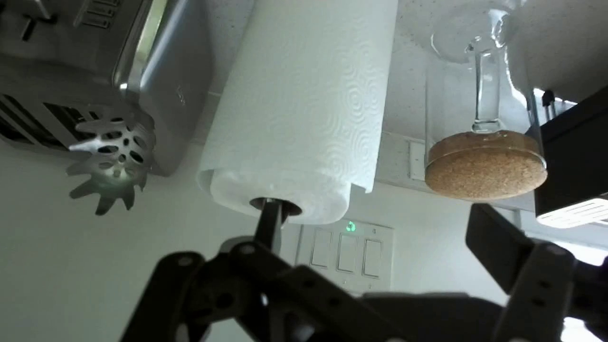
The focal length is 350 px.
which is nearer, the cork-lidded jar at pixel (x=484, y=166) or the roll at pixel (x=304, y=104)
the roll
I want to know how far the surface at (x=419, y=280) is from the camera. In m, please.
0.616 meters
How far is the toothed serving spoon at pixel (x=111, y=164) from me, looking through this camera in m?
0.287 meters
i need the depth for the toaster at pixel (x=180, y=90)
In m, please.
0.438 meters
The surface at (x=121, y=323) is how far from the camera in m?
0.517 meters
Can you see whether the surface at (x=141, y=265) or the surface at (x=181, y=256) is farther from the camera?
the surface at (x=141, y=265)
